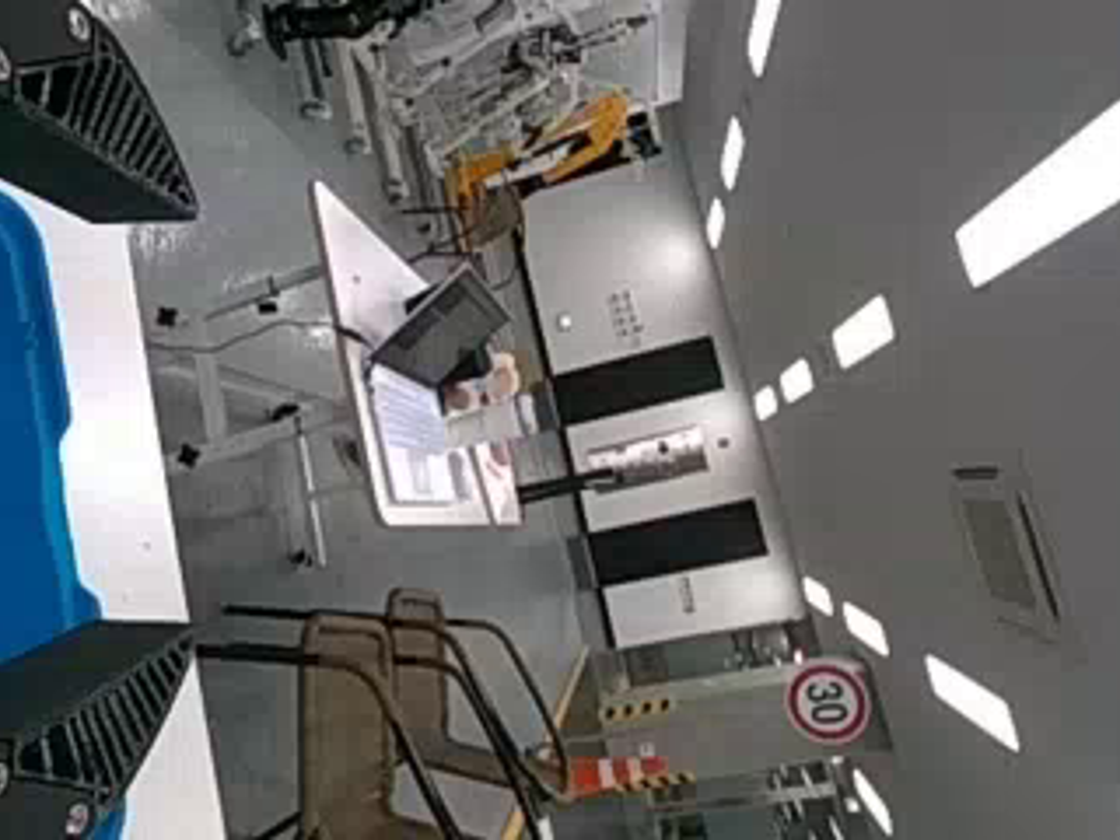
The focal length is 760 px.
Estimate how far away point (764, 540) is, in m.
8.698
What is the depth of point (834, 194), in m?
4.876
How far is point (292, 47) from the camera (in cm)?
355.1
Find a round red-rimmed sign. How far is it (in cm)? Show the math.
Location: (827, 698)
Edges: (789, 705), (869, 705)
Span in pixels = 869 − 789 = 80 px
Real span ≈ 45.5 cm
Distance from the camera = focal length × real span ÷ span in pixels = 760 × 45.5 ÷ 80 = 432.2 cm
